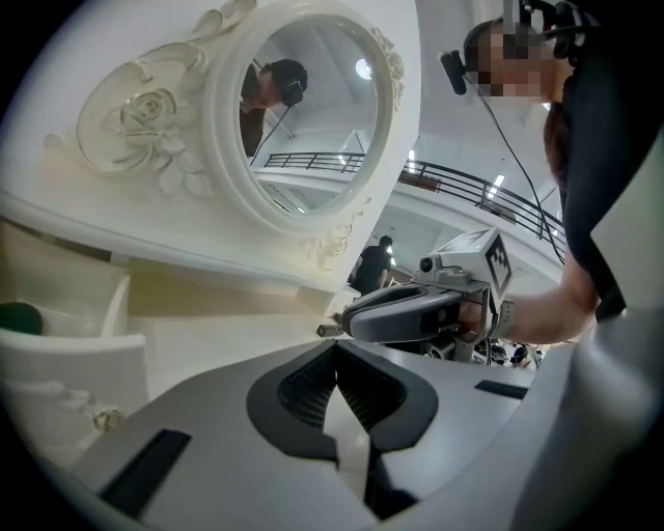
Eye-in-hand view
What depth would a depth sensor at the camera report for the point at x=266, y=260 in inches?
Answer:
12 in
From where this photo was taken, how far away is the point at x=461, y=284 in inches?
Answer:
5 in
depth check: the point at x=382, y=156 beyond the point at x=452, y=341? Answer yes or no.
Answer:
yes
